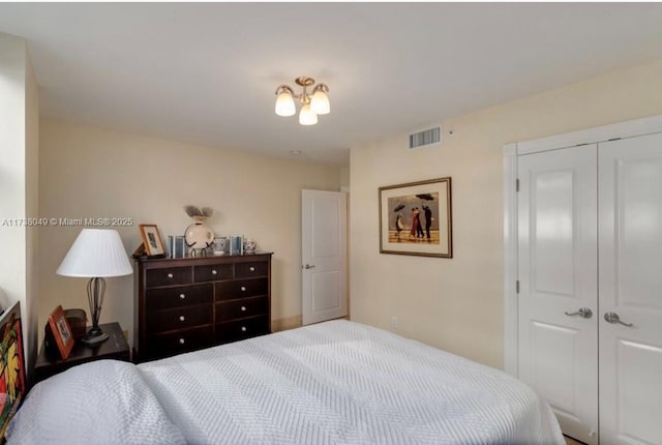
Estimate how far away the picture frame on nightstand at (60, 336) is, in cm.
197.8
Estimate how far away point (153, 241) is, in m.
3.385
